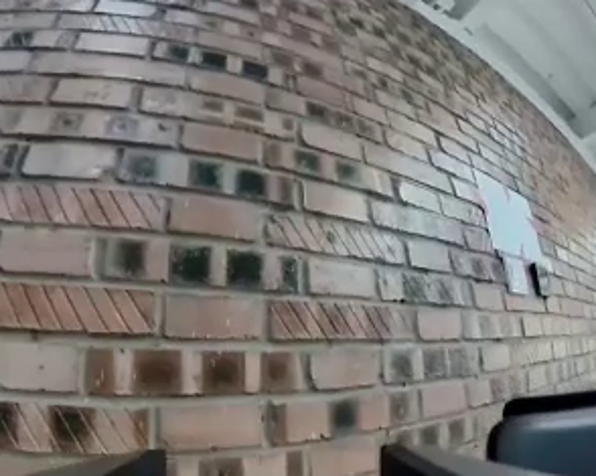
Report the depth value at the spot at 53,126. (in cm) 32.5 centimeters
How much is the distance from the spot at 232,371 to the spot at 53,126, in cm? 38.5 centimeters
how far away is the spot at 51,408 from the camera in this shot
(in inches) 8.3 inches
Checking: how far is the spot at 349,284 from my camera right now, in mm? 422 millimeters
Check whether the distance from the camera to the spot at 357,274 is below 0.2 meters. no
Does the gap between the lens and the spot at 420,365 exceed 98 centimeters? no
